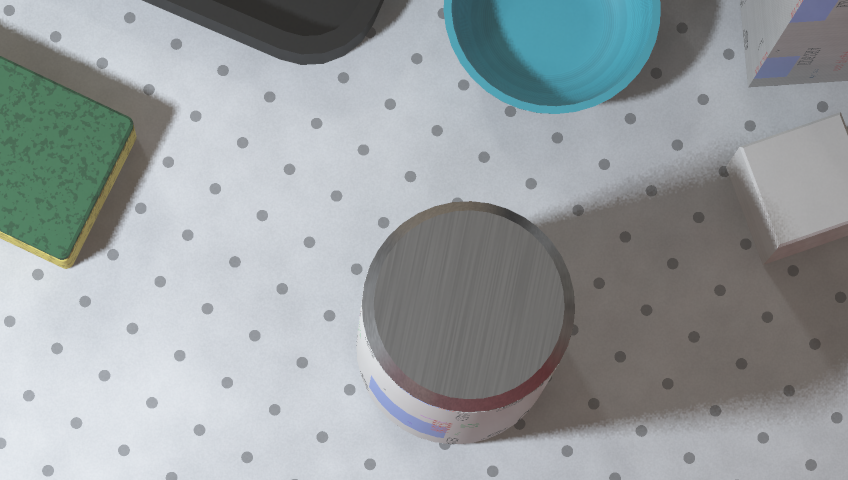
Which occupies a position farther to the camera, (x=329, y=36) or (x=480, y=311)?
(x=329, y=36)

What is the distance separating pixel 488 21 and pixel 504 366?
7.15 inches

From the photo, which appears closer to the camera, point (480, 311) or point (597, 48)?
point (480, 311)

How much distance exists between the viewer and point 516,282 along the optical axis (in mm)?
1108

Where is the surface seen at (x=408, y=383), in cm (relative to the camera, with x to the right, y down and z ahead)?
(-0.5, 4.9, 110.2)

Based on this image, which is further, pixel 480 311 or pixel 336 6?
pixel 336 6

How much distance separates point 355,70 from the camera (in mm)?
1231

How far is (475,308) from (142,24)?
0.21 meters

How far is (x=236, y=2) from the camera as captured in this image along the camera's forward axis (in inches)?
48.47

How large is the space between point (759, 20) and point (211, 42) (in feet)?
0.69

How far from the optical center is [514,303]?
1.11m

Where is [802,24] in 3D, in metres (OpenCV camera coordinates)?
(0.134, -0.076, 1.137)

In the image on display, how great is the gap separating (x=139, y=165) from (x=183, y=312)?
5.9cm

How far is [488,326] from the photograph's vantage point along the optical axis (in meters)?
1.10

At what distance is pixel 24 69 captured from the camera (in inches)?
47.19

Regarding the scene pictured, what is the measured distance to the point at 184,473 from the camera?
120.2 cm

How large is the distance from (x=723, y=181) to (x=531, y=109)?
8.2 centimetres

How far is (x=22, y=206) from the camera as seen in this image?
1.19 m

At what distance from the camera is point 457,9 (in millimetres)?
1221

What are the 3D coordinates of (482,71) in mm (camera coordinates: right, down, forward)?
(22, -64, 1219)

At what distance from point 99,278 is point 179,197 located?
0.04 meters
